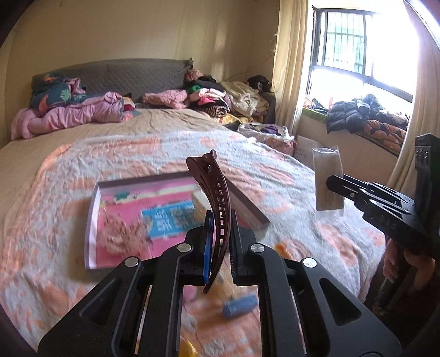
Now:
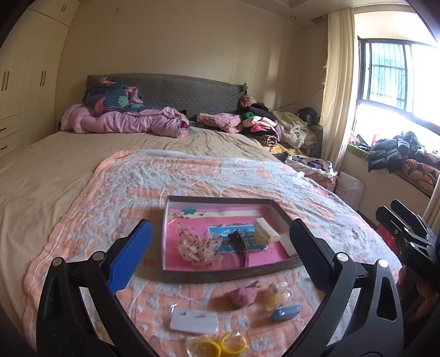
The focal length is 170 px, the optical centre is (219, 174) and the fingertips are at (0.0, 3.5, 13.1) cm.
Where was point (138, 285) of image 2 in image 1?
[71, 289]
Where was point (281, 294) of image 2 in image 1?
[229, 284]
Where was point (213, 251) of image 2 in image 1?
[142, 237]
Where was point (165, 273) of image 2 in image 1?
[92, 271]
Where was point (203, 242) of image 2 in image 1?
[132, 228]
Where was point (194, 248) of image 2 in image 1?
[120, 237]
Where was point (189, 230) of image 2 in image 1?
[114, 217]
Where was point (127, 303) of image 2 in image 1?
[65, 309]
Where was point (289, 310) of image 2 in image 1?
[242, 303]
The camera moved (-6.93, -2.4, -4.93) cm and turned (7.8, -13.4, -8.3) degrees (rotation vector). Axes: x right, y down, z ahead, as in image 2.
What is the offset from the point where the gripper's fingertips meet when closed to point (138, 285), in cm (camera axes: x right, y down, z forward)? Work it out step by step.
Same point in image 1: (71, 289)
Lens distortion: too large to triangulate
Depth ~ 19.7 cm
Right of the camera ~ -12.5 cm
Down from the camera ~ 17.1 cm
From the fingertips = (right, down, depth) - fingertips = (-12.5, 17.1, 19.7) - (0.0, 3.5, 13.1) = (-12.5, 13.6, 6.6) cm
If I closed now, would that point be between the fingertips? no
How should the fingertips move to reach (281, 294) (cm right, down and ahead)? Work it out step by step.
Same point in image 1: (229, 284)
Lens distortion: too large to triangulate
Depth ~ 20.8 cm
Right of the camera ~ 10.0 cm
Down from the camera ~ 19.3 cm
From the fingertips = (right, down, depth) - fingertips = (10.0, 19.3, 20.8) - (0.0, 3.5, 13.1) = (10.0, 15.8, 7.7) cm
If I closed now, would that point be between the fingertips? no
